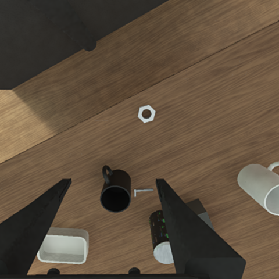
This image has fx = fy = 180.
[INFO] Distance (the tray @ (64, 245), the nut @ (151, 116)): 485 millimetres
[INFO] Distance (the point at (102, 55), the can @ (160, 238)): 954 millimetres
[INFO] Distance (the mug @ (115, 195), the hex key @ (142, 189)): 75 millimetres
